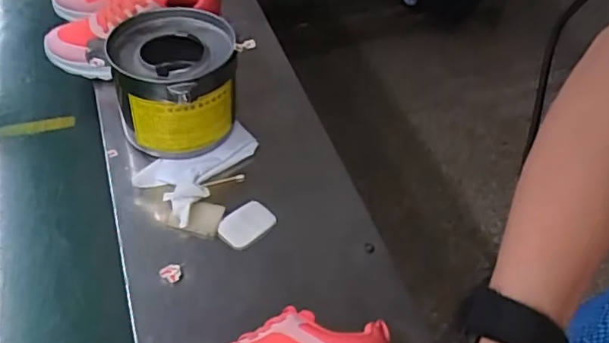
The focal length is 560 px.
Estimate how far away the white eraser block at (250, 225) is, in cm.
60.1
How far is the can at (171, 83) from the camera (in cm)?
65.6
